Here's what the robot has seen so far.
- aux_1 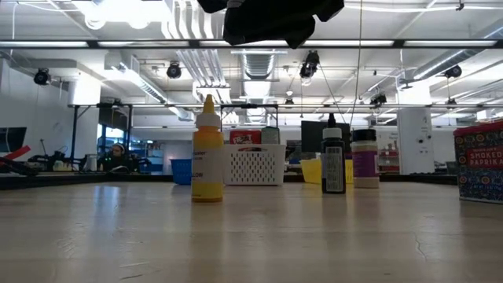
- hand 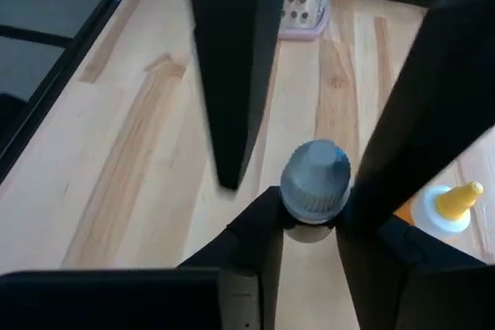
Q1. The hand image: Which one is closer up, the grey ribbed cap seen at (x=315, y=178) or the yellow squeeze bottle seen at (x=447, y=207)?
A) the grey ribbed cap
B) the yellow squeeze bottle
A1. A

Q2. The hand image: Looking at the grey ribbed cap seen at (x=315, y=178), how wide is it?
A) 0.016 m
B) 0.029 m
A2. A

